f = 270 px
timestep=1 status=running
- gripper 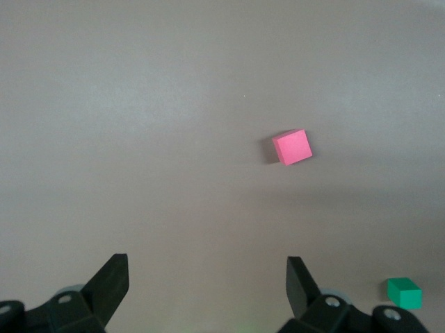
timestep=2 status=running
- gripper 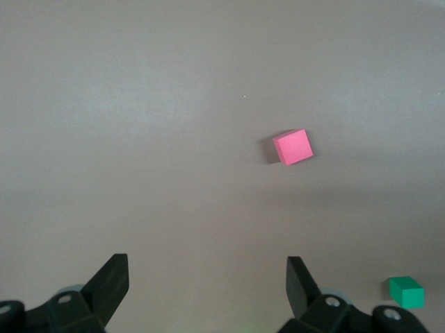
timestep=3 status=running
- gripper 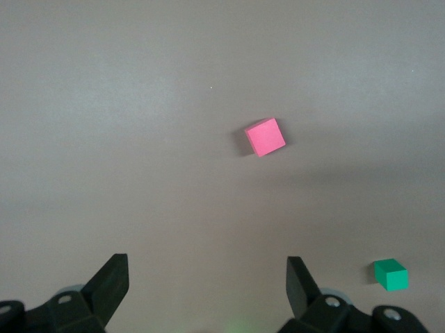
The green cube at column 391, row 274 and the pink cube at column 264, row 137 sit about 43.8 cm from each other.
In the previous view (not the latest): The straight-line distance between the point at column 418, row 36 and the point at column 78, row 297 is 74.7 cm.
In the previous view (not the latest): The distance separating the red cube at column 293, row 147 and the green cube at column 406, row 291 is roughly 43.7 cm.
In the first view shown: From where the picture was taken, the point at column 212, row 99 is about 60.0 cm away.
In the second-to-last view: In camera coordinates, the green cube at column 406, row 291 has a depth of 61.9 cm.
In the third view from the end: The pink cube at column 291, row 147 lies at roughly 55.8 cm from the camera.
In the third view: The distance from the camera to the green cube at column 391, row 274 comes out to 61.3 cm.
